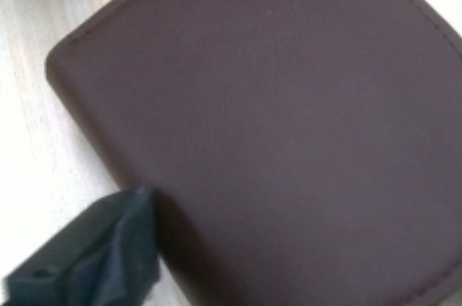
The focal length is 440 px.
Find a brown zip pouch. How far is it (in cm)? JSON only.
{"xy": [269, 85], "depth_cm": 10.0}
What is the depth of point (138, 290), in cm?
8.3
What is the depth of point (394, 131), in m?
0.096
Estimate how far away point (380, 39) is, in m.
0.104
